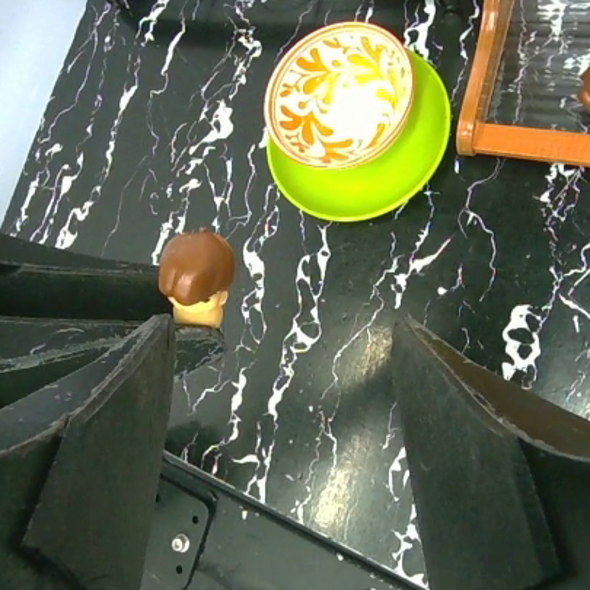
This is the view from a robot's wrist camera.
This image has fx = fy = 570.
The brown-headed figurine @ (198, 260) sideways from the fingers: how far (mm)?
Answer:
Looks like 25 mm to the left.
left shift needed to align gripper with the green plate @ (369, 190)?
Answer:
no
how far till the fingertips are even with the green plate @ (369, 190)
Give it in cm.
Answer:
24.8 cm in the pointing direction.
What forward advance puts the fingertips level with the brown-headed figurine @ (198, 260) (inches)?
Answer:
Approximately 1.0 in.
